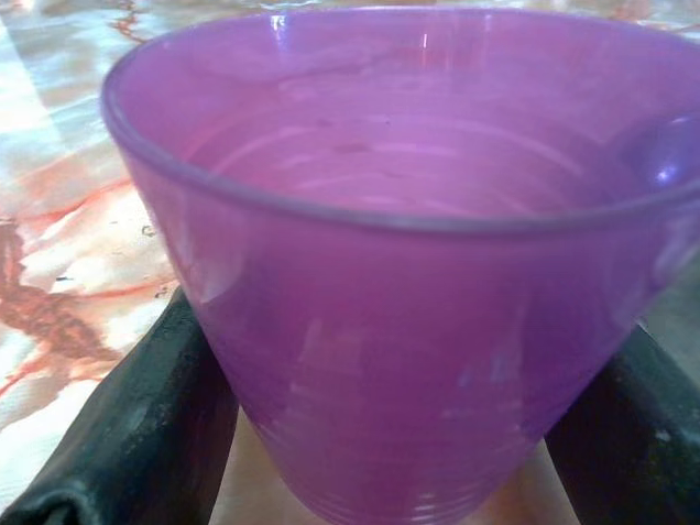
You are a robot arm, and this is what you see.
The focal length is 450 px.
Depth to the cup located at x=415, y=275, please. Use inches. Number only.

1.8

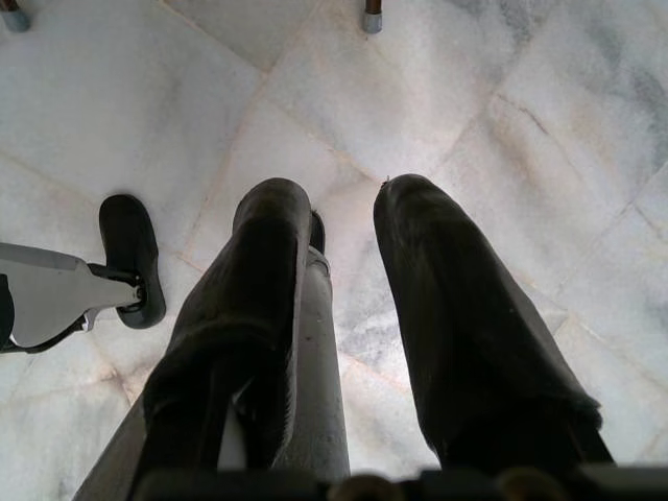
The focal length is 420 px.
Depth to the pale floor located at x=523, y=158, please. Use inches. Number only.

24.8

